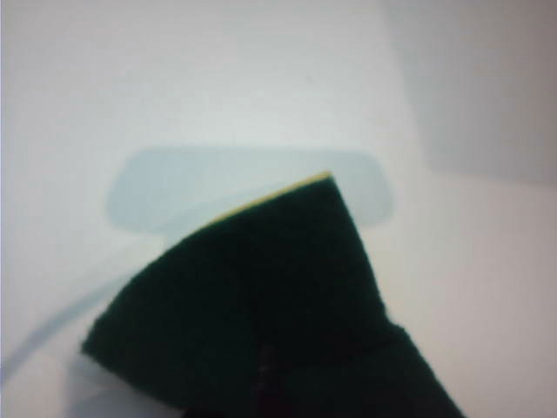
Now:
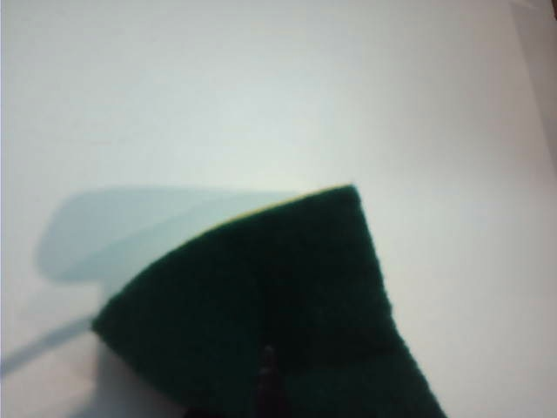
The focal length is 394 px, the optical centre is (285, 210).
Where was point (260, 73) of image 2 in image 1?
out of view
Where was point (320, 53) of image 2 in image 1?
out of view
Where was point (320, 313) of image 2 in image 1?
moved
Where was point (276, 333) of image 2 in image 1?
moved
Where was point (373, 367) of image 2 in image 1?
moved
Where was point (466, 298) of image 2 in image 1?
out of view
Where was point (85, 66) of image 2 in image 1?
out of view
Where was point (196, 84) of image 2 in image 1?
out of view
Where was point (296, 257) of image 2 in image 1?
moved
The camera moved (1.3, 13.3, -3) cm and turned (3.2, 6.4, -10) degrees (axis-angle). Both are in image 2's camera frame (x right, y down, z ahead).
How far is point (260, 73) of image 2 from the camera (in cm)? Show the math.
Same point in image 1: out of view, so can't triangulate
Estimated depth ≈ 13.1 cm
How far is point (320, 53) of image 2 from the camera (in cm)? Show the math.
Same point in image 1: out of view, so can't triangulate
Estimated depth ≈ 14.1 cm
